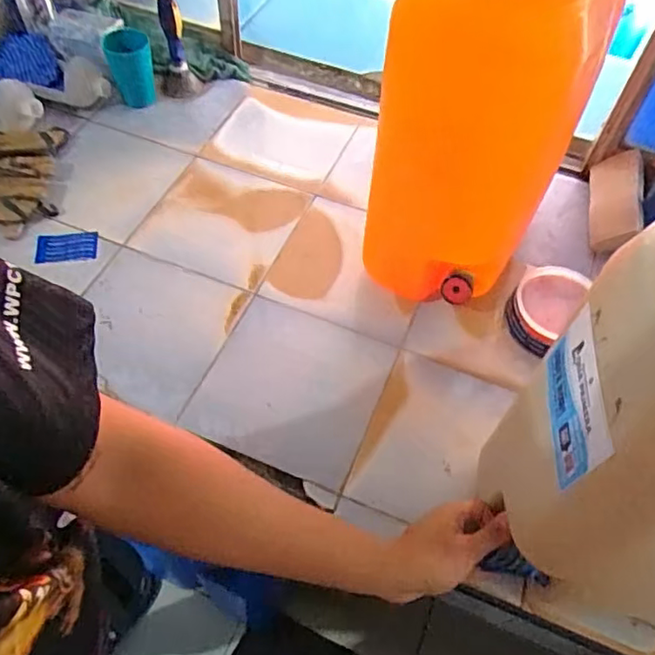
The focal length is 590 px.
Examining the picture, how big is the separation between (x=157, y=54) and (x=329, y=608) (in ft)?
4.440

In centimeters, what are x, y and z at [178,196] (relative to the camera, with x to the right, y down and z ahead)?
(-23.0, -20.3, 90.8)

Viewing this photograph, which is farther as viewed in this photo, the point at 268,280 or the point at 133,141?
the point at 133,141

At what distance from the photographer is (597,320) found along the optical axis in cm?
37.1

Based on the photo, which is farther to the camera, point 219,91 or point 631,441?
point 219,91

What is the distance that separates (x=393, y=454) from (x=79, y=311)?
1.338ft

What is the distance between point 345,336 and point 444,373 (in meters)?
0.133

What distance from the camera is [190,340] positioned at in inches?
29.48

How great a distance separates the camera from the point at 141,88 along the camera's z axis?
102.1cm

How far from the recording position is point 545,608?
561mm

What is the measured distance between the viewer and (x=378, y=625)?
149.9 centimetres

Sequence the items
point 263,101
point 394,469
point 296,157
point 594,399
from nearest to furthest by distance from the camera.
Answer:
point 594,399
point 394,469
point 296,157
point 263,101

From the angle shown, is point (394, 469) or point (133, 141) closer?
point (394, 469)

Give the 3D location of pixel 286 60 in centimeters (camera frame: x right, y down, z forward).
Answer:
(-7.8, -51.2, 112.3)

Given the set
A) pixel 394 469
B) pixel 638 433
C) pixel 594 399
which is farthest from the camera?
pixel 394 469

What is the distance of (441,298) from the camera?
776 mm

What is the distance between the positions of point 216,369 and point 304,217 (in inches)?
11.03

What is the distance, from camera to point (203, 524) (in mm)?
424

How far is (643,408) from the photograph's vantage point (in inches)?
12.34

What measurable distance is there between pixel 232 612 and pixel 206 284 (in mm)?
1071

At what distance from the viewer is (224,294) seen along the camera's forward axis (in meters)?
0.794

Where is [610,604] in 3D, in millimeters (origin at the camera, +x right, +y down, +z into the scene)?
(252, 247, 522)

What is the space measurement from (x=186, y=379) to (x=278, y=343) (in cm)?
12.2
